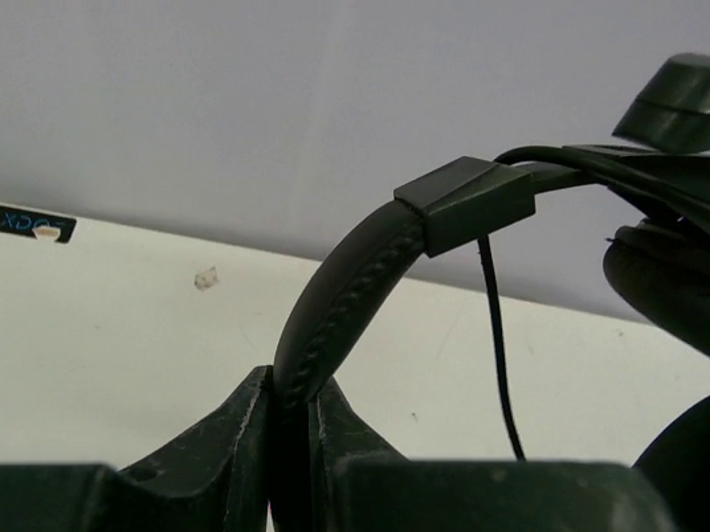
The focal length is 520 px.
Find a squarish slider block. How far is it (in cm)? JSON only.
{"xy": [460, 199], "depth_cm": 10.6}
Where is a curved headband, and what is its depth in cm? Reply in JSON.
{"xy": [341, 298], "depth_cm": 11.0}
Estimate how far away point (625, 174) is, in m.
0.113
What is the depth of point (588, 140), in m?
0.430
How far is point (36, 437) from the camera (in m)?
0.465
